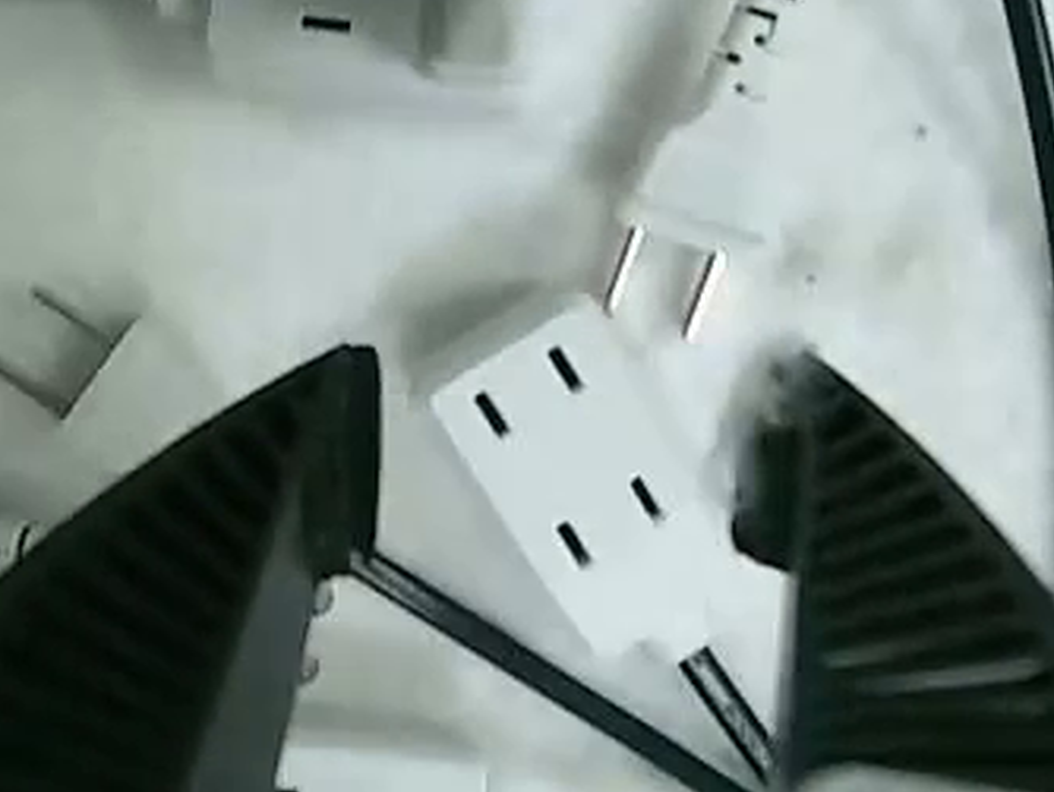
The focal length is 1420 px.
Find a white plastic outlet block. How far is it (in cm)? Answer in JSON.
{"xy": [547, 405], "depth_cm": 19.1}
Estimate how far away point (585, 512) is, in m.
0.191
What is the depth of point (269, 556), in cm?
10.7
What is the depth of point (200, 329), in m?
0.208
